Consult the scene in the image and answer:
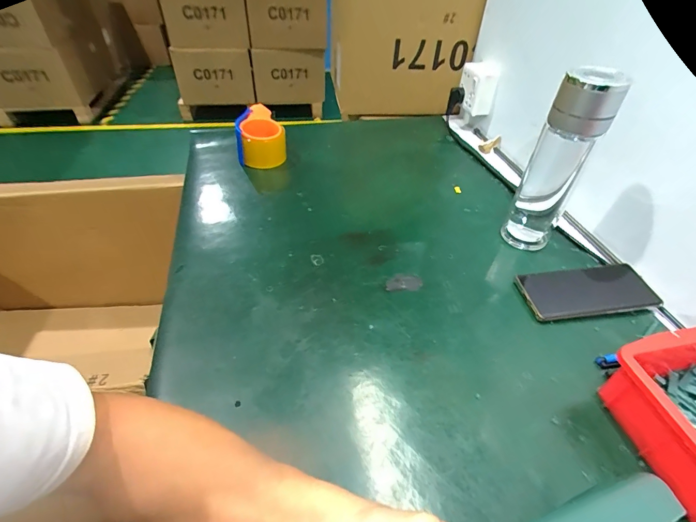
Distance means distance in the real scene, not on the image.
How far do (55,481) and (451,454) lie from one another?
1.013 feet

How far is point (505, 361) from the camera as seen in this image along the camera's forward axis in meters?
0.40

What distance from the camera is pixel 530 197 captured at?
1.690ft

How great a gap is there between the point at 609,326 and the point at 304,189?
50.8 cm

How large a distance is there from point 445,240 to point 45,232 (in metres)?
0.72

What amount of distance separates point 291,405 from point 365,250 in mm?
254

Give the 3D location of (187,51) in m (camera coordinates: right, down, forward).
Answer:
(-0.873, -1.141, 1.925)

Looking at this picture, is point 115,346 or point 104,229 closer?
point 104,229

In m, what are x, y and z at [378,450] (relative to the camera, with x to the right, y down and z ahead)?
(0.028, 0.178, 0.330)

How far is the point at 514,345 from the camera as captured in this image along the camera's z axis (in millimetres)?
417

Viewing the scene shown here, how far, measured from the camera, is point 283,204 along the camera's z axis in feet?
2.03

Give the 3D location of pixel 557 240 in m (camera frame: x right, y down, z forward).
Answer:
(0.327, -0.033, 0.551)

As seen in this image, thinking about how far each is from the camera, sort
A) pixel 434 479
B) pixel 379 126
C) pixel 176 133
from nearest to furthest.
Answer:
pixel 434 479 < pixel 379 126 < pixel 176 133

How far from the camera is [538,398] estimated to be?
37.2 cm

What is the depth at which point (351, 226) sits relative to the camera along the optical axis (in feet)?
1.91

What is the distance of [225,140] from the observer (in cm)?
74.2

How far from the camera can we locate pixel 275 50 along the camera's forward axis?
2047 millimetres

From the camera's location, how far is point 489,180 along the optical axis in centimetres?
68.2

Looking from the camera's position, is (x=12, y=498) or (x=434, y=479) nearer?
(x=12, y=498)

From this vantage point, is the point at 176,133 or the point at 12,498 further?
the point at 176,133

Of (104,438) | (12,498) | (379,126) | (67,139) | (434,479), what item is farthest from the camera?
(67,139)

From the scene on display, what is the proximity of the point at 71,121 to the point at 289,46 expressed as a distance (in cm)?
133.3

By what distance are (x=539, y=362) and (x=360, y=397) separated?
0.686 feet
